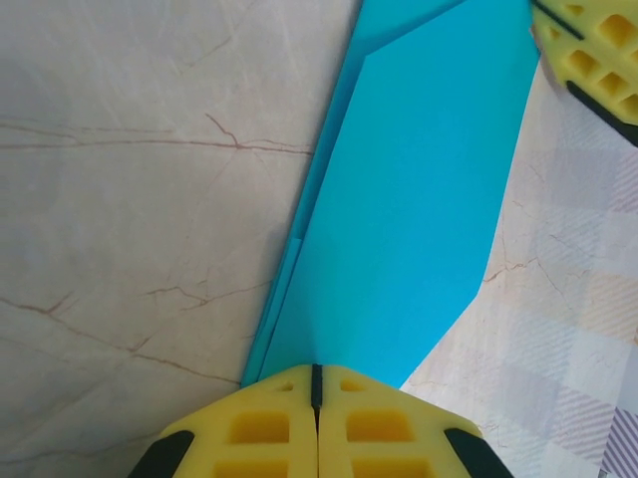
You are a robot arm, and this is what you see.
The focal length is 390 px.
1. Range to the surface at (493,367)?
~17.6 centimetres
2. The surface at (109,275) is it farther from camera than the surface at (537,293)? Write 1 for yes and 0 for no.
0
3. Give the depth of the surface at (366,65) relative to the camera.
~8.5 centimetres
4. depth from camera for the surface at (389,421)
~6.9 centimetres
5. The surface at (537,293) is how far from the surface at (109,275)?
~20.2 centimetres
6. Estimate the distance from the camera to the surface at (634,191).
~31.2 centimetres
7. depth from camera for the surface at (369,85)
~8.7 centimetres
